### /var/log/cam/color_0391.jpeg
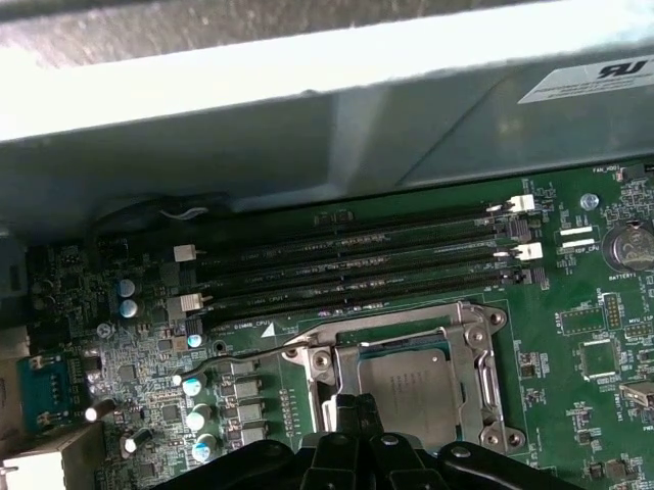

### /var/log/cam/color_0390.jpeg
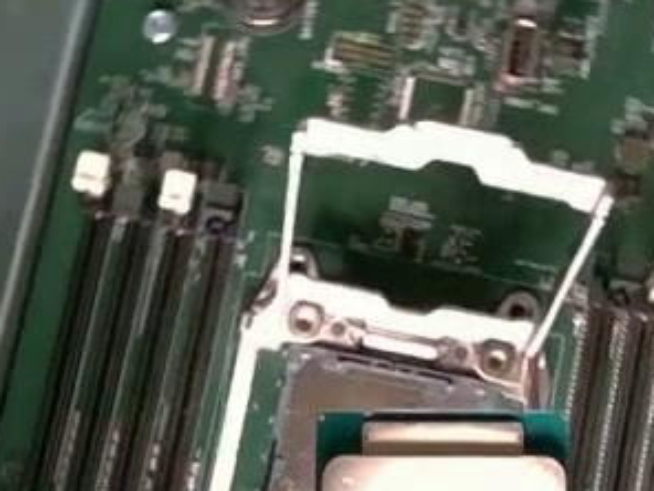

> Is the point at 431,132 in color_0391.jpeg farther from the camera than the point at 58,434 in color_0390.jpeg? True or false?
False
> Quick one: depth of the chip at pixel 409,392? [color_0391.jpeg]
Roughly 6.9 inches
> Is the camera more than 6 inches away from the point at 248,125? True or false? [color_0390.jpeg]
True
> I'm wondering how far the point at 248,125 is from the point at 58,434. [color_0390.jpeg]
Roughly 3.4 inches
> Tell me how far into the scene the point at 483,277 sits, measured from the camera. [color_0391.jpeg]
Roughly 7.2 inches
